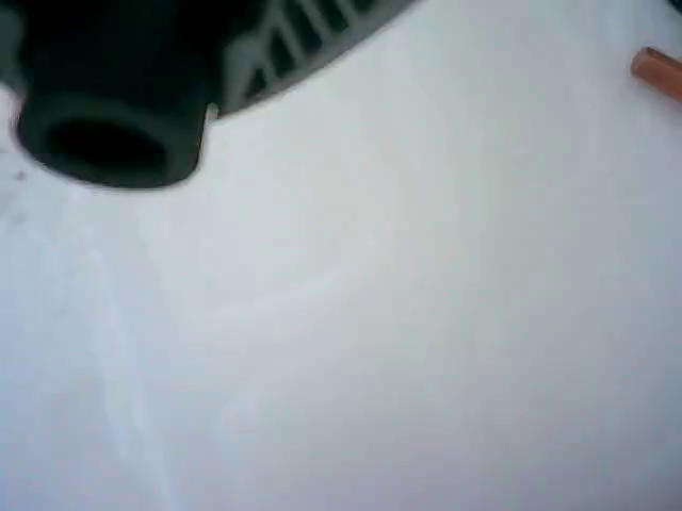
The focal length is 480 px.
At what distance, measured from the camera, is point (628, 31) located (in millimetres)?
249

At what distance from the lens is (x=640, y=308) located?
0.841ft

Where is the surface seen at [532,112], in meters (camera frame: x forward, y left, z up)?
(0.254, -0.094, 0.076)

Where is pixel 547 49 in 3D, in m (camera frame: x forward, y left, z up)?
(0.252, -0.101, 0.108)

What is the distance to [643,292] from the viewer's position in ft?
0.839

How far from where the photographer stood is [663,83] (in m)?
0.246

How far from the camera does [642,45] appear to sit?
249 mm

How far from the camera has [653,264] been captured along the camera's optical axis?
25.5cm

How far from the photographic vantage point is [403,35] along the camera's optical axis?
0.256 meters

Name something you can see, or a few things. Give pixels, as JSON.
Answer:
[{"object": "black sleeve", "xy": [107, 133]}]

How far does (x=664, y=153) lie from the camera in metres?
0.252
